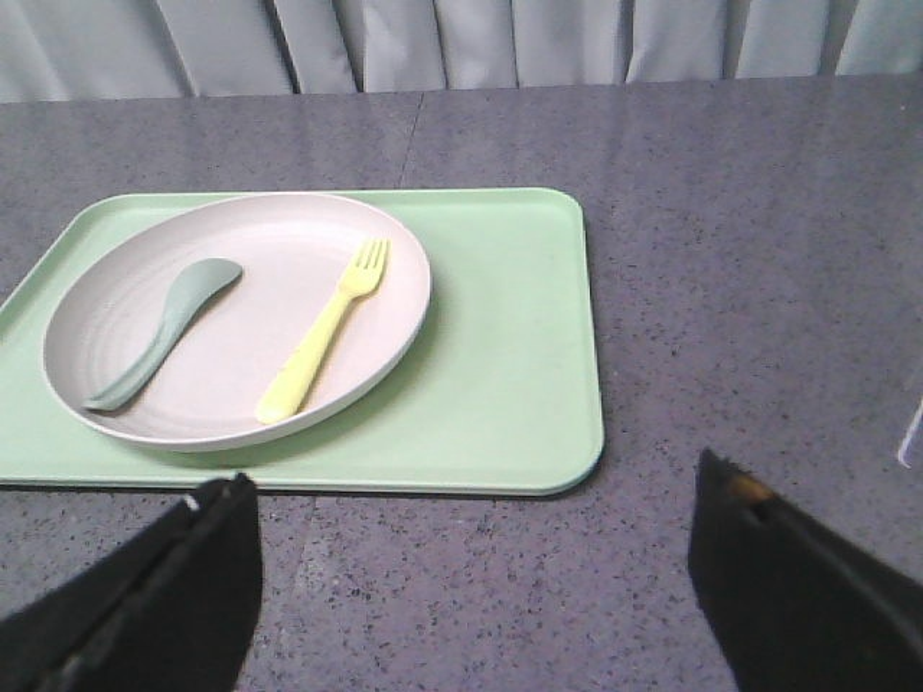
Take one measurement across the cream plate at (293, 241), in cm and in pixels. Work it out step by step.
Actual span ≈ 21.8 cm
Edge pixels: (51, 385), (426, 260)
Apparent span = √((426 − 51)² + (385 − 260)²) = 395 px
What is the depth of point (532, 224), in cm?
50.8
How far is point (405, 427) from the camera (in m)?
0.38
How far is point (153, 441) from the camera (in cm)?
35.0
